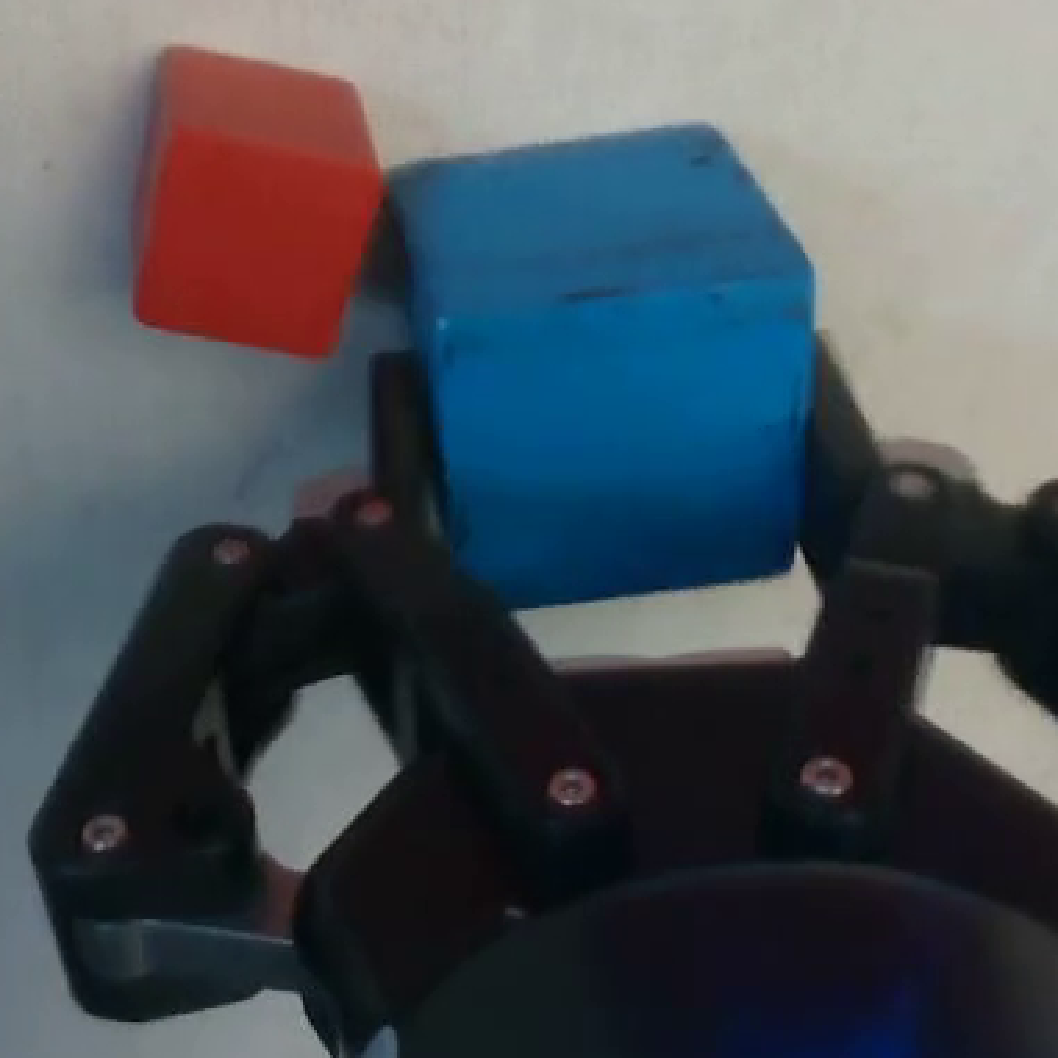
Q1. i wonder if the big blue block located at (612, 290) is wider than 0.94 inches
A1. yes

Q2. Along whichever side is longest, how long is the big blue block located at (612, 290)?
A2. 2.7 inches

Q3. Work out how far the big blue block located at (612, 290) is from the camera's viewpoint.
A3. 8.2 inches

